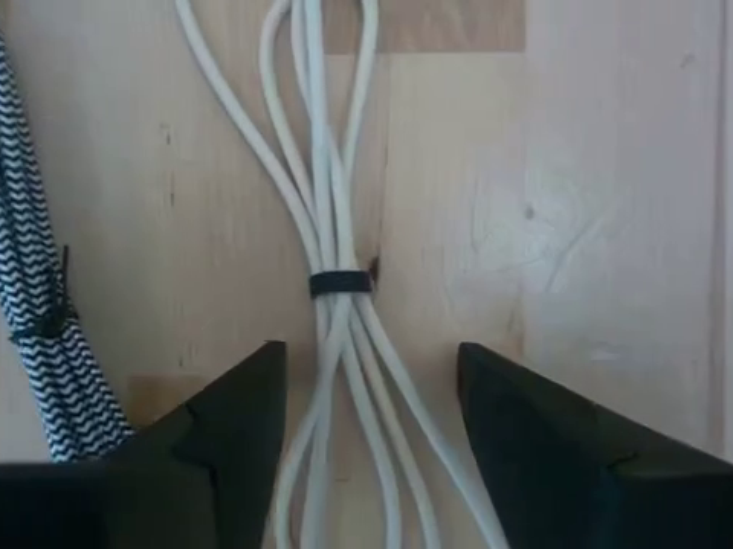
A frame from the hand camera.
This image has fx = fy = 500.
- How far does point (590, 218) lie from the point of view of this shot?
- 11.4 cm
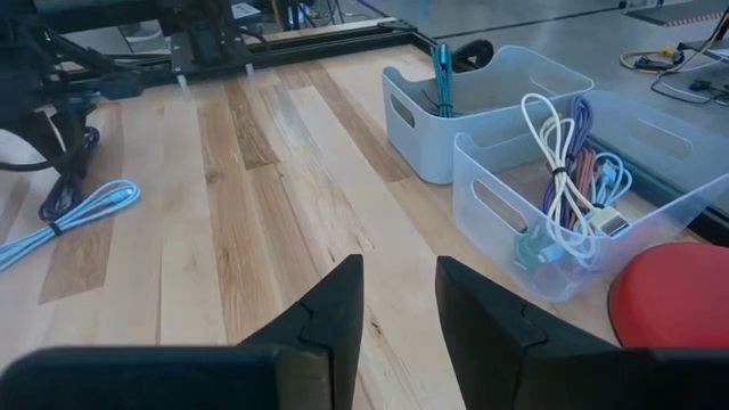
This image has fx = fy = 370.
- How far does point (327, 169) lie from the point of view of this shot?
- 40.5 cm
